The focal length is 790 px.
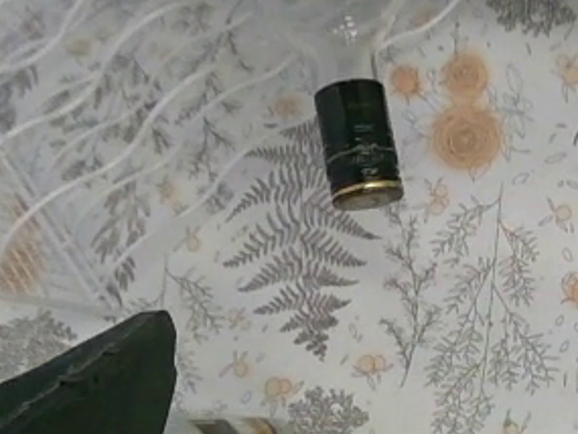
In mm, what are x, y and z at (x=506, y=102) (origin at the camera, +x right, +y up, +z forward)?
(137, 73, 489)

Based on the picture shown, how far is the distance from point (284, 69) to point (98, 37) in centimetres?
14.4

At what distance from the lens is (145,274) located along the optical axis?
1.751 ft

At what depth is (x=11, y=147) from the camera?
23.10 inches

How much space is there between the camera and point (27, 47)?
0.60 metres

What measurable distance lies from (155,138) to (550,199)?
0.875 ft

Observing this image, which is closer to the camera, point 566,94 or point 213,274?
point 566,94

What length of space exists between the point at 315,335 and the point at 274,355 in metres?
0.03

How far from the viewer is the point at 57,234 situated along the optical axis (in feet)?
1.83

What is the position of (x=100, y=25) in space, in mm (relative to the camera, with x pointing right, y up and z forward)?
(-132, 137, 589)

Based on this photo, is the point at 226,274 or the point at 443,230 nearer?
the point at 443,230

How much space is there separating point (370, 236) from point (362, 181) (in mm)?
199

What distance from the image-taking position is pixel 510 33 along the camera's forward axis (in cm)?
49.8

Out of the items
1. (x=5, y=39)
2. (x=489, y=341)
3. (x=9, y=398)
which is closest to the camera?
(x=9, y=398)

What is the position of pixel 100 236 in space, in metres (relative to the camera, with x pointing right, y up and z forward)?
(-0.124, -0.013, 0.550)

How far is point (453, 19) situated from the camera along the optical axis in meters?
0.51

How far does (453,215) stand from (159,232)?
7.65 inches

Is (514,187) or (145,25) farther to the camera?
(145,25)

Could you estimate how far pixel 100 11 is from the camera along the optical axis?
59.2 cm

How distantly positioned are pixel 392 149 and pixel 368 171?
0.59 inches

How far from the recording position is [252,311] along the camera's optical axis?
506mm

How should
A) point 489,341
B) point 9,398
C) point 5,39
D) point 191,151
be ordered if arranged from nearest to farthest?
point 9,398, point 489,341, point 191,151, point 5,39

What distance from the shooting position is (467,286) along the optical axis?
47.0 centimetres
